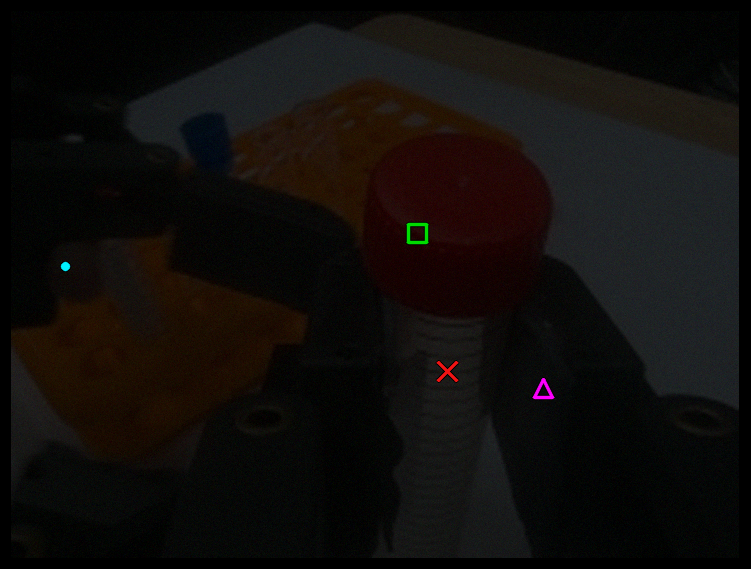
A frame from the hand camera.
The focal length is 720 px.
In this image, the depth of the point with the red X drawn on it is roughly 8.0 centimetres.
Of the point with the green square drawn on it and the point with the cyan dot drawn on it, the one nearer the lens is the point with the green square drawn on it.
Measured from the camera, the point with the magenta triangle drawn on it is 7.5 centimetres away.
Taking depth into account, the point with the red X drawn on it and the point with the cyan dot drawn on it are 11.0 centimetres apart.
